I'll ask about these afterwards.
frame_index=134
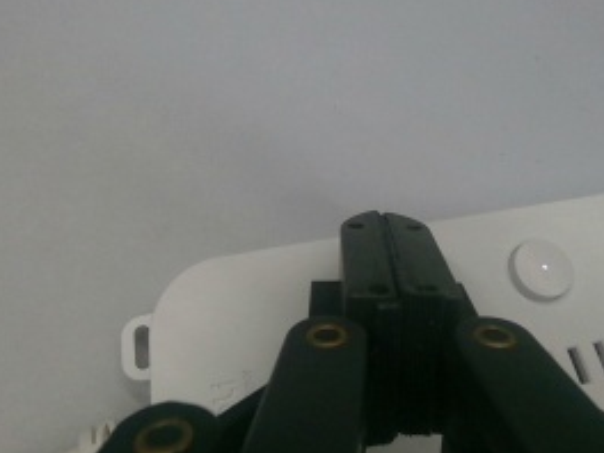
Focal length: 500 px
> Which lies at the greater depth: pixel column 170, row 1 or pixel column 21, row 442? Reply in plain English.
Pixel column 170, row 1.
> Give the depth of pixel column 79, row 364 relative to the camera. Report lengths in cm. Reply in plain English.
Roughly 13 cm.
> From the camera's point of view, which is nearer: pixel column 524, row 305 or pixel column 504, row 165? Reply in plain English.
Pixel column 524, row 305 is nearer.
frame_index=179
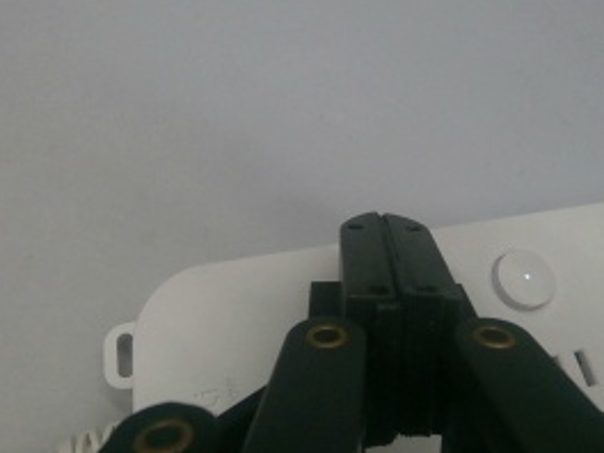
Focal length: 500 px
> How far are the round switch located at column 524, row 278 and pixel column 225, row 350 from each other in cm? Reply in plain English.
It comes to 7 cm.
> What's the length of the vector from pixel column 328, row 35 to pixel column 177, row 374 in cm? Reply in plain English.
Roughly 14 cm in a straight line.
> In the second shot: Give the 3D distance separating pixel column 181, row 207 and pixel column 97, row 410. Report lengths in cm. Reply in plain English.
It's about 6 cm.
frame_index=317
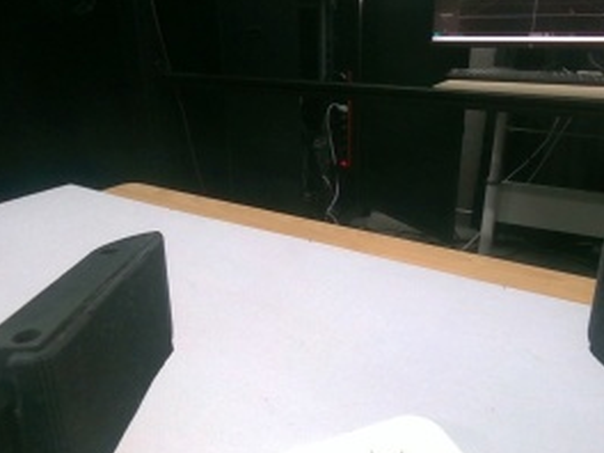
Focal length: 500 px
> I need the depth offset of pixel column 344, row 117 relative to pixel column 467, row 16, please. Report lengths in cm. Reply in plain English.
Just about 71 cm.
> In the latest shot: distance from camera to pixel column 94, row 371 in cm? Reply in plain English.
Maybe 7 cm.
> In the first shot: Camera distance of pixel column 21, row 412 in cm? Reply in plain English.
It's 13 cm away.
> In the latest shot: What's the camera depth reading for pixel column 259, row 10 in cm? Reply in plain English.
174 cm.
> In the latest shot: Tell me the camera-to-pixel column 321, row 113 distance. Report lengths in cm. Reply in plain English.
219 cm, roughly.
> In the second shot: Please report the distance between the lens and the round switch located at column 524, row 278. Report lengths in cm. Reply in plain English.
The camera is 12 cm from the round switch located at column 524, row 278.
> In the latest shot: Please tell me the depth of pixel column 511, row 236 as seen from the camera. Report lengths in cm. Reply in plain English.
The camera is 204 cm from pixel column 511, row 236.
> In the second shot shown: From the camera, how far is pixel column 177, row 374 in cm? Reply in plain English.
11 cm or so.
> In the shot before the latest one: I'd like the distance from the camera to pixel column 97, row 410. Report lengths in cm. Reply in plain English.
Estimated at 13 cm.
